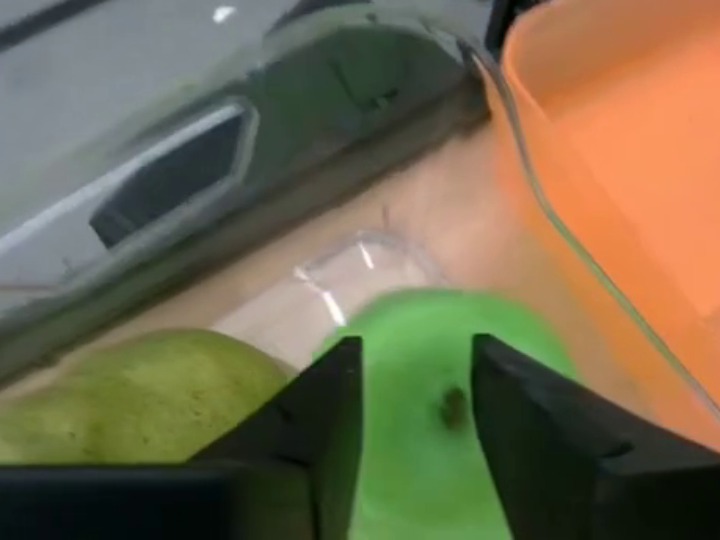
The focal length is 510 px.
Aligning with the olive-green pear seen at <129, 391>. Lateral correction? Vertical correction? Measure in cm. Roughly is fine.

Left: 7 cm, down: 2 cm.

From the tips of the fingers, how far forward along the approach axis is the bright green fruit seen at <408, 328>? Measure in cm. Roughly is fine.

1 cm.

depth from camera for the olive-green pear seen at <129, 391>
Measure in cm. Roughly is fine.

12 cm.

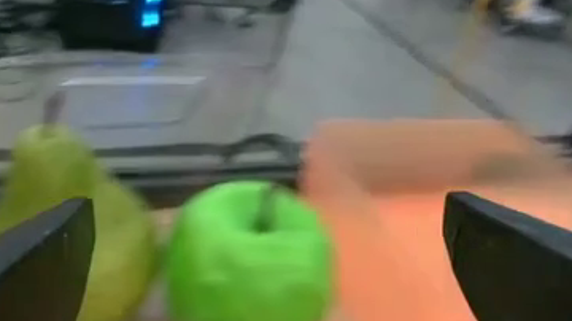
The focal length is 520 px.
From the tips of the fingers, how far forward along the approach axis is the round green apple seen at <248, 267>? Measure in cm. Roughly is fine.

8 cm.

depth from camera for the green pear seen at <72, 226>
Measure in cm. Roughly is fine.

9 cm.

